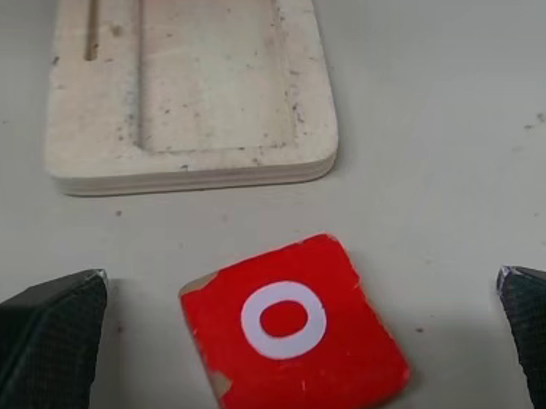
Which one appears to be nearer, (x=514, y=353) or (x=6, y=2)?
(x=514, y=353)

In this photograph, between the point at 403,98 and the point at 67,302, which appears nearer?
the point at 67,302

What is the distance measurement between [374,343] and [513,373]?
0.028 meters

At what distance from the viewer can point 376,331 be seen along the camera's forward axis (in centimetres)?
9.4

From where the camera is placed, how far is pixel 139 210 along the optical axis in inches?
4.38

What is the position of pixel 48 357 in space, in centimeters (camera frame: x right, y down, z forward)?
(-2.9, 2.0, 7.1)

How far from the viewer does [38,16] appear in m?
0.139

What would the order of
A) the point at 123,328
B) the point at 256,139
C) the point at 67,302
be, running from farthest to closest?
the point at 256,139, the point at 123,328, the point at 67,302

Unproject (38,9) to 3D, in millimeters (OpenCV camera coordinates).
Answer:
(-58, -48, 140)

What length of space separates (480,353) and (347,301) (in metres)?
0.027

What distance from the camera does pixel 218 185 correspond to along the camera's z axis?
0.114 metres

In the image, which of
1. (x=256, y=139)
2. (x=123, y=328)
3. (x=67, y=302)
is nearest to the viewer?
(x=67, y=302)

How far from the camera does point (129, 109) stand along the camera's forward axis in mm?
118

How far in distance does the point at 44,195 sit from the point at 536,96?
112mm

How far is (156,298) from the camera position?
103 millimetres

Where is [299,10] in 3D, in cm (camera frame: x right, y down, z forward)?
(0.6, -4.6, 13.8)

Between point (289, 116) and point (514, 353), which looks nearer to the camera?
point (514, 353)

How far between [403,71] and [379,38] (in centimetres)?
1.2

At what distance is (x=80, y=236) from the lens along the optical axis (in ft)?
0.354

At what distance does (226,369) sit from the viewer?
0.291 ft

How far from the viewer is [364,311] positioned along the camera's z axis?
95 mm

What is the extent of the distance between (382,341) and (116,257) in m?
0.050
